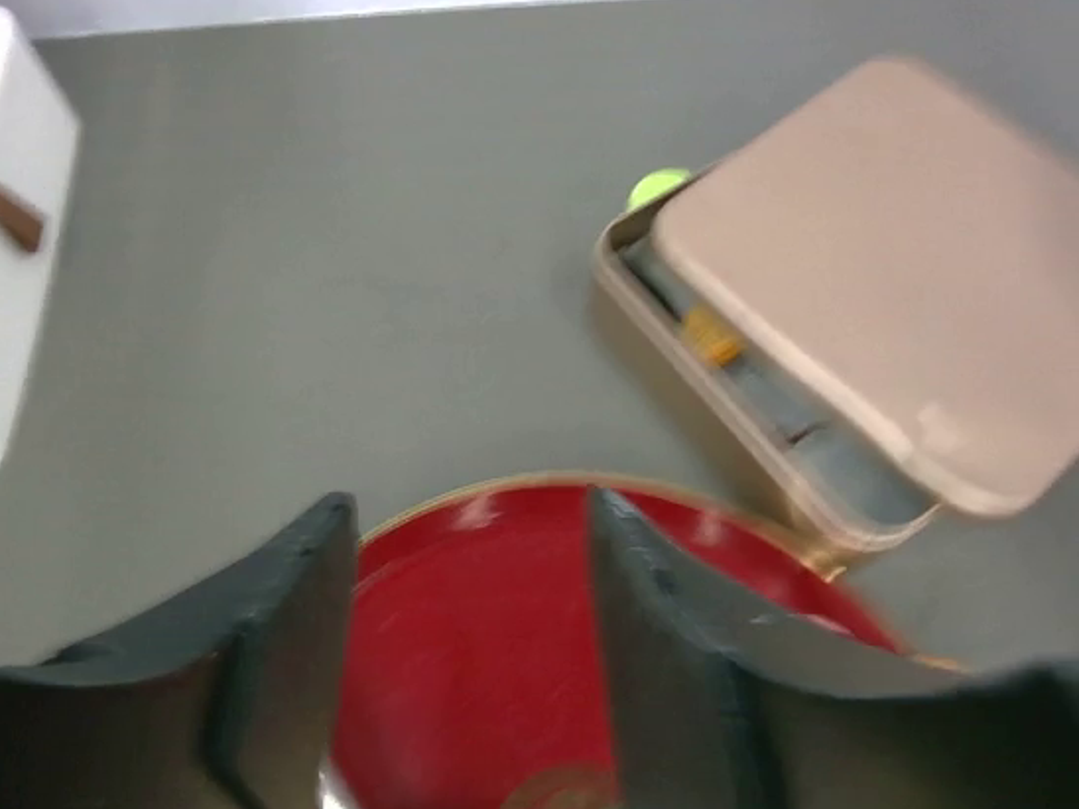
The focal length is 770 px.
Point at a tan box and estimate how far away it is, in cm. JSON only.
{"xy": [883, 247], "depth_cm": 32.6}
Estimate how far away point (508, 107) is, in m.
0.48
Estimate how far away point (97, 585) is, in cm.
35.8
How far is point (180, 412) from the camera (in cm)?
39.7
